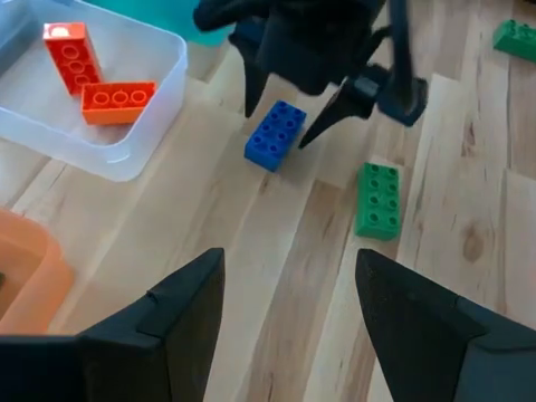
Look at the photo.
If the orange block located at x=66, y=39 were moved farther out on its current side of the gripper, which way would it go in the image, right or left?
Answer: left
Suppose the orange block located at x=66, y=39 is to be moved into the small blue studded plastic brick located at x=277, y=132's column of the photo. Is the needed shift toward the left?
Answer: no
